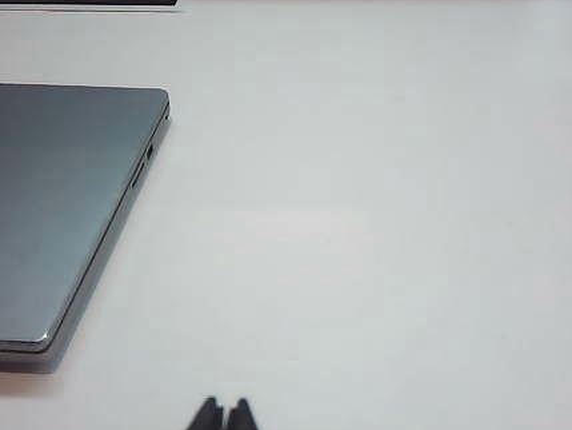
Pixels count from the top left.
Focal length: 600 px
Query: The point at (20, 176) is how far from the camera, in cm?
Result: Around 34.0 cm
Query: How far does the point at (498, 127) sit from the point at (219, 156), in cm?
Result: Around 19.5 cm
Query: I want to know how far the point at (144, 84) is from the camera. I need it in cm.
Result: Around 47.8 cm
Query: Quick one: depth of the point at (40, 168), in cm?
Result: Around 34.7 cm
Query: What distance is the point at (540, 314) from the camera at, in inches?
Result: Around 11.3 in
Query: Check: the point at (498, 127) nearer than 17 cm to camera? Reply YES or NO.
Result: NO
